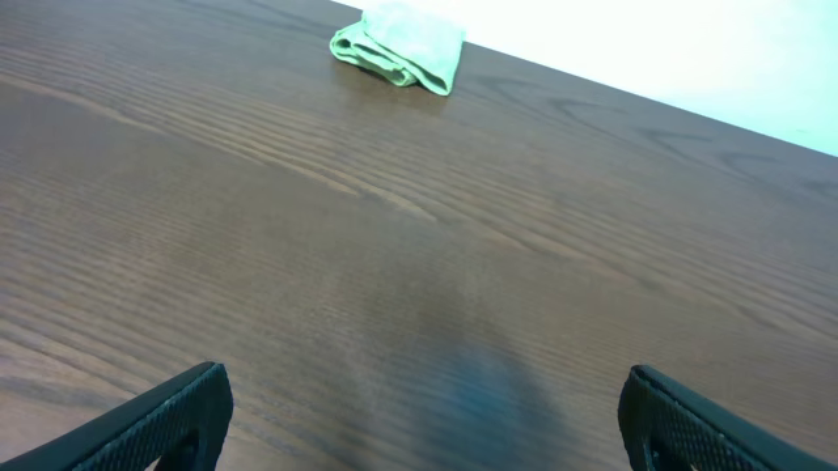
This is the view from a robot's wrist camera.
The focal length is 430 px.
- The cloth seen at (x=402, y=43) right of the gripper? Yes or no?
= No
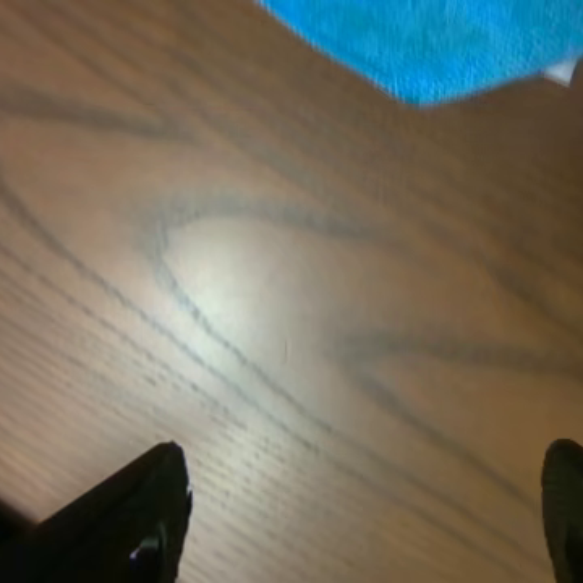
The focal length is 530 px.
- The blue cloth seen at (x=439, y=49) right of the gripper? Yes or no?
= Yes
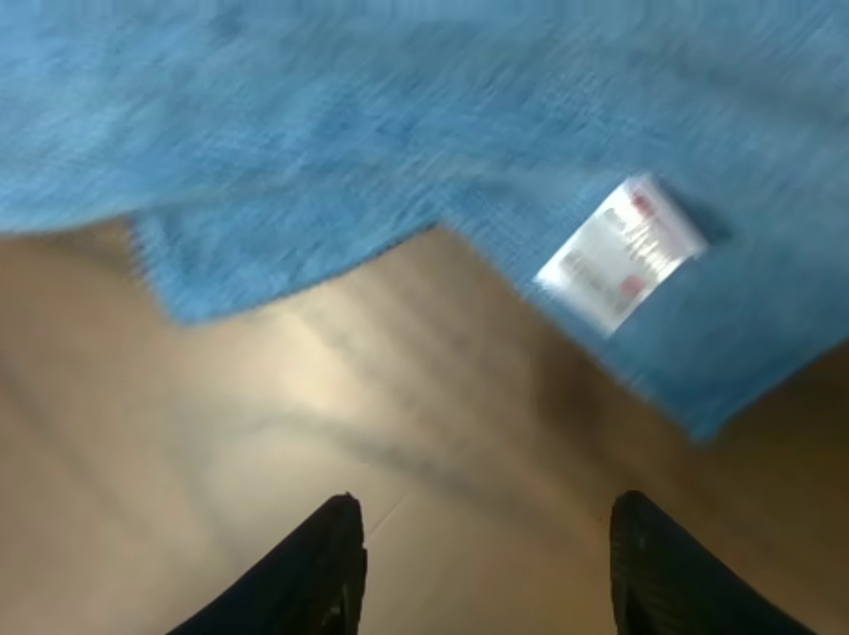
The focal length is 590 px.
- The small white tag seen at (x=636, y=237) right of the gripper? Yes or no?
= Yes
